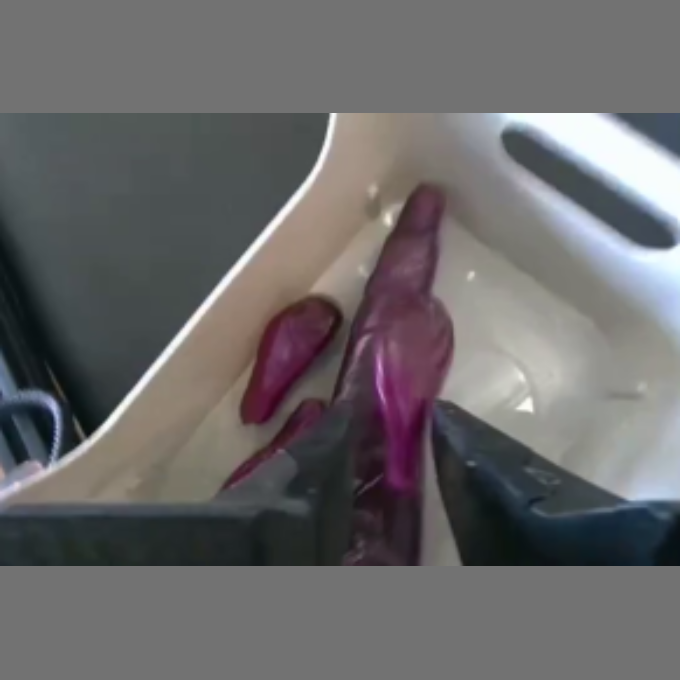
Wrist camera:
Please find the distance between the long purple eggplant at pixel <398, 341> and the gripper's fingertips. About 3.4 cm
